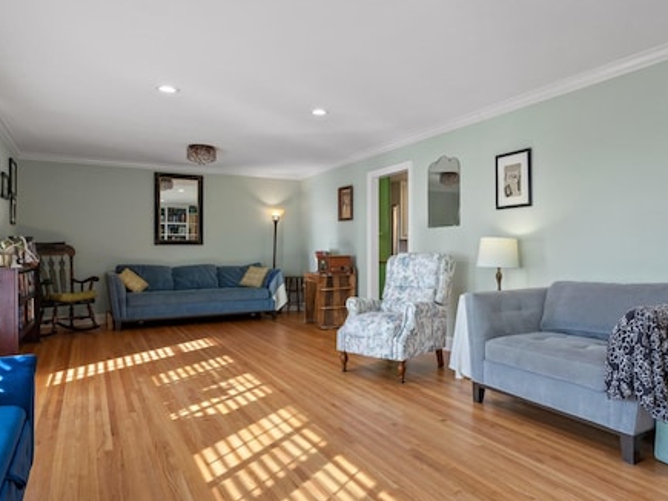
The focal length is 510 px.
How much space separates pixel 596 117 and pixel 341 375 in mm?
2803

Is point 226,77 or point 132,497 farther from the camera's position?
point 226,77

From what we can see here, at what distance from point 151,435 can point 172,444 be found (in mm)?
224

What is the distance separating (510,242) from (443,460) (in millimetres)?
2064

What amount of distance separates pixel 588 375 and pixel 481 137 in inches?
105

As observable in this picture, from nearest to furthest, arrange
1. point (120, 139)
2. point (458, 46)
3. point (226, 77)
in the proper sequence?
1. point (458, 46)
2. point (226, 77)
3. point (120, 139)

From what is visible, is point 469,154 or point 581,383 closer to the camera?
point 581,383

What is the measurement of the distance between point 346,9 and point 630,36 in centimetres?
170

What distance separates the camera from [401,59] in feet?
11.1

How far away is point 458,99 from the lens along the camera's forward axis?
13.8ft

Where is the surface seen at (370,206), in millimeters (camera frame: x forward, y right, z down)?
(6442, 490, -553)

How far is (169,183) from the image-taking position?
7.95 m

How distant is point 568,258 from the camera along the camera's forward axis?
145 inches

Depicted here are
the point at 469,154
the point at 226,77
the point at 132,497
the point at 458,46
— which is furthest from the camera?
the point at 469,154

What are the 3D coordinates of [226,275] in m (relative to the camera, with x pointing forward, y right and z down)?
(7.97, -1.59, 0.39)

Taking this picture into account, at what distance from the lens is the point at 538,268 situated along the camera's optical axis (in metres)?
3.96

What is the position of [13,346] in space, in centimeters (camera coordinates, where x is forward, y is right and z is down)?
(474, -273, 83)

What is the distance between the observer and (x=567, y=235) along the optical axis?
12.2ft

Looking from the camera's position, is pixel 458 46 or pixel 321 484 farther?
pixel 458 46

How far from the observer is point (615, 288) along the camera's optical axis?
3.09 metres

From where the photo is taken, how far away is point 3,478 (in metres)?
1.65

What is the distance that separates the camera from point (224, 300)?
7346 mm

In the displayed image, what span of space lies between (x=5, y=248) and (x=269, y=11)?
4.07m
